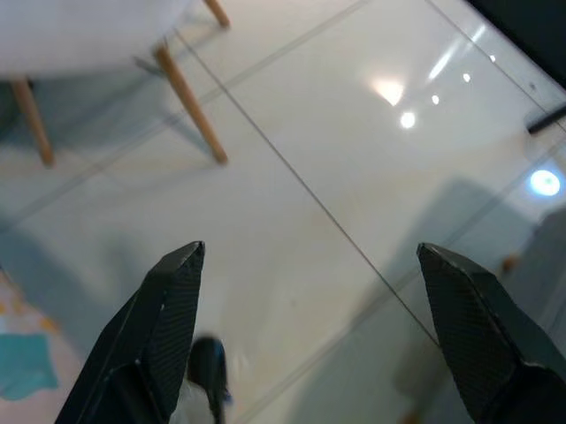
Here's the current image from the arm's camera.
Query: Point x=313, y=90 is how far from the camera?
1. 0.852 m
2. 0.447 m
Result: 1
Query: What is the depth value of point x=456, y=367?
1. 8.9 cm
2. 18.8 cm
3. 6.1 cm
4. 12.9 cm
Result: 1
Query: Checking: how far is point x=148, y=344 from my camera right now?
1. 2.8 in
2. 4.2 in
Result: 1
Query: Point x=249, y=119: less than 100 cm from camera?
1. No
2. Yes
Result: 2
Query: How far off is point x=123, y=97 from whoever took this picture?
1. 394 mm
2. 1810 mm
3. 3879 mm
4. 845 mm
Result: 4
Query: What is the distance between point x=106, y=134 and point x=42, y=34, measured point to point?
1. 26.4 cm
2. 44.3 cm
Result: 2
